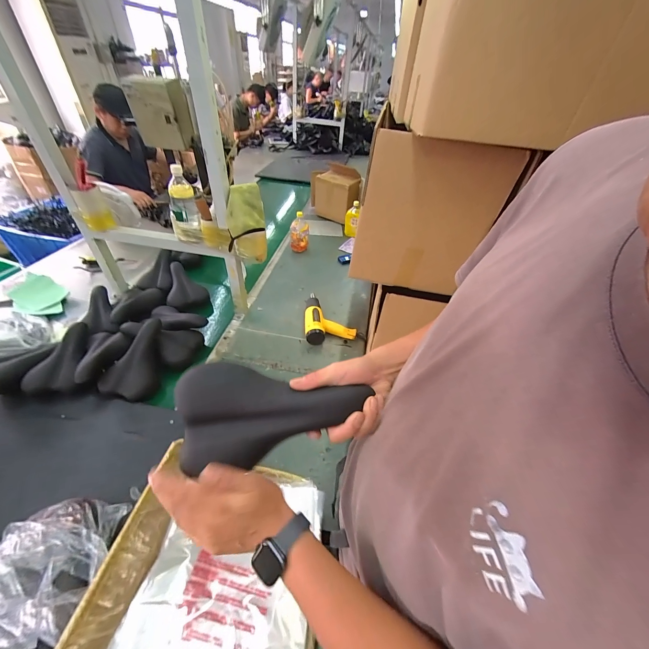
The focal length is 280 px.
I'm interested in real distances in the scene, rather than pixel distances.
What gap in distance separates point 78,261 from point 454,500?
1685mm

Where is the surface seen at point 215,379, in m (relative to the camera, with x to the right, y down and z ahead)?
(-0.147, 0.075, 0.378)

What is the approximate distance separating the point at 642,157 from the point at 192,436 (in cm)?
48.4

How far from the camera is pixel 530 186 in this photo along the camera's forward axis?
27.6cm

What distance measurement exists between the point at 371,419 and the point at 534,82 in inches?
21.33

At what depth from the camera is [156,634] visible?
17.89 inches

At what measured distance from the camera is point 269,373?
36.98 inches

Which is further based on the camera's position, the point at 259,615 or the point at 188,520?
the point at 259,615

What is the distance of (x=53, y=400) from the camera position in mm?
791

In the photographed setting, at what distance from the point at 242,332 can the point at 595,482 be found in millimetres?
1028

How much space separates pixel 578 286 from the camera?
0.168 metres

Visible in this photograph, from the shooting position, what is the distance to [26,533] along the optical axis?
19.00 inches

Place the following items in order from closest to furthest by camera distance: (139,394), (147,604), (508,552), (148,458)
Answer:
(508,552), (147,604), (148,458), (139,394)

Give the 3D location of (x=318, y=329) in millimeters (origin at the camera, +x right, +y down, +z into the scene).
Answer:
(-20, 18, 1011)

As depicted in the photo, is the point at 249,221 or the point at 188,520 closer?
the point at 188,520

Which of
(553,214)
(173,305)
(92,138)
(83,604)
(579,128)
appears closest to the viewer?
(553,214)

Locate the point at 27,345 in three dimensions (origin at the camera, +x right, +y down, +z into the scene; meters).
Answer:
(-0.997, 0.072, 0.942)

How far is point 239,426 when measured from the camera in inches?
13.99

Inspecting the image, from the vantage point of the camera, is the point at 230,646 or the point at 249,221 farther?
the point at 249,221

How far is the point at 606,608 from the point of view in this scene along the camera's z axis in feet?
0.407

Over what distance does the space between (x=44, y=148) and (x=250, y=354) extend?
86.6 centimetres

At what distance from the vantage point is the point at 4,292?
3.628ft

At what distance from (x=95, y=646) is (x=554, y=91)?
1.055m
